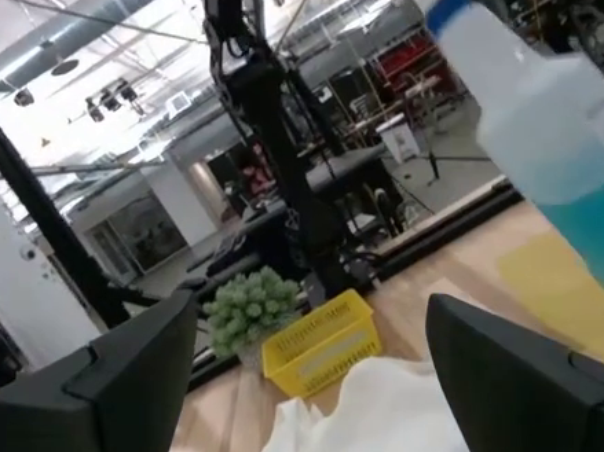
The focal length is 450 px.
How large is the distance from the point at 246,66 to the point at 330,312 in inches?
14.37

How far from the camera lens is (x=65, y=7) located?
3351 mm

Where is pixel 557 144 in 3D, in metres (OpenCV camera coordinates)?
(0.162, -0.051, 0.295)

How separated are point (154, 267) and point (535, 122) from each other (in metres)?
4.96

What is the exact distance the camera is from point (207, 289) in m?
1.13

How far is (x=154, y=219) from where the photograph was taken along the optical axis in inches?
192.96

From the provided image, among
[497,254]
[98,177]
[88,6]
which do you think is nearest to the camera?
[497,254]

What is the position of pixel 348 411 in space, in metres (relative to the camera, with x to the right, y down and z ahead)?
(0.044, 0.177, 0.427)

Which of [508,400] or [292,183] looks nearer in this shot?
[508,400]

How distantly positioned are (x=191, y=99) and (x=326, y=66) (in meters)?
1.55

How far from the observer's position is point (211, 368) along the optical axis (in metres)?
0.78

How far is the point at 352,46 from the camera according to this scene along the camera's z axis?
5.07 metres

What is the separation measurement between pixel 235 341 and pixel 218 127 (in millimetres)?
4679

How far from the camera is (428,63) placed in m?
5.21

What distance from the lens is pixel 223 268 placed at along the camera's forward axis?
46.49 inches

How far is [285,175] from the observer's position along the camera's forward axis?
27.39 inches

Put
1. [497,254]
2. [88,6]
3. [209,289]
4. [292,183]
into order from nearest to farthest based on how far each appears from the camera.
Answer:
1. [497,254]
2. [292,183]
3. [209,289]
4. [88,6]

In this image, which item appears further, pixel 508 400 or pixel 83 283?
pixel 83 283

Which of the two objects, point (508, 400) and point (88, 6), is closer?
point (508, 400)

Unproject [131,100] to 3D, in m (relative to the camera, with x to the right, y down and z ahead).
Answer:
(-1.881, -1.377, 4.827)

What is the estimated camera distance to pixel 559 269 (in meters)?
0.46

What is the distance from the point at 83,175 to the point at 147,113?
97.8 centimetres

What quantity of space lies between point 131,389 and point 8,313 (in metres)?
4.10
